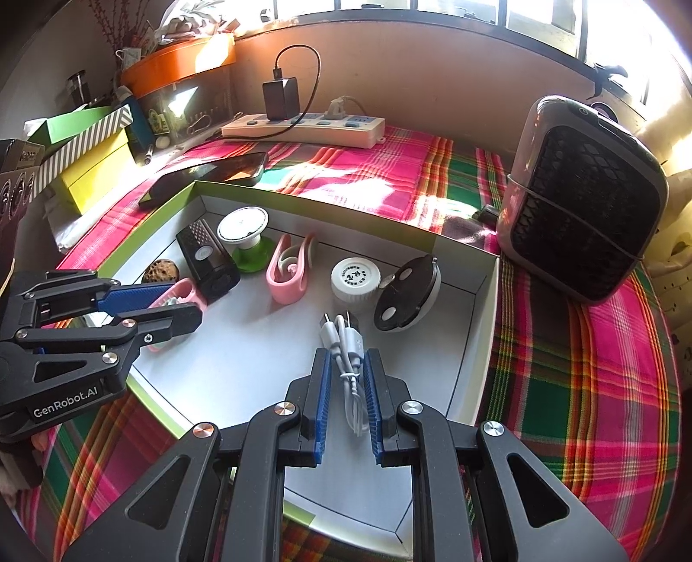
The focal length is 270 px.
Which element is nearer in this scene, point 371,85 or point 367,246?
point 367,246

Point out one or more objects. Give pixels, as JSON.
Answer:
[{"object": "bundled white cable", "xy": [344, 337]}]

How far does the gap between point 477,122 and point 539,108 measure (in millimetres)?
285

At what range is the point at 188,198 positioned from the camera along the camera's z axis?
19.2 centimetres

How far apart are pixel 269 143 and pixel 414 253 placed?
297mm

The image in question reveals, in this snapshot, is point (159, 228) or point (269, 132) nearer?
point (159, 228)

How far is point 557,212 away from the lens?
12.1 cm

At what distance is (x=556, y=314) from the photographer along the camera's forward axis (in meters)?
0.146

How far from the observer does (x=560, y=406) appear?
10.7cm

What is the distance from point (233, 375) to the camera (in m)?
0.127

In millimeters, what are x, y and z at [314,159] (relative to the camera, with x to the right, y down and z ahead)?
(-34, -152, 283)

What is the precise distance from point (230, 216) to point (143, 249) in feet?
0.290

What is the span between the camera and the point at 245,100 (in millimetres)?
458

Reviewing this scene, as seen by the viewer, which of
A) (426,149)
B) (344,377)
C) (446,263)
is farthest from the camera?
(426,149)

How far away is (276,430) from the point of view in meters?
0.067

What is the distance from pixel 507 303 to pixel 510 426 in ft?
0.266

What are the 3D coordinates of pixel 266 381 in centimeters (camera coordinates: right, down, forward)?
(-3.9, 4.6, 12.6)

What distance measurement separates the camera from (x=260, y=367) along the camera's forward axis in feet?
0.427
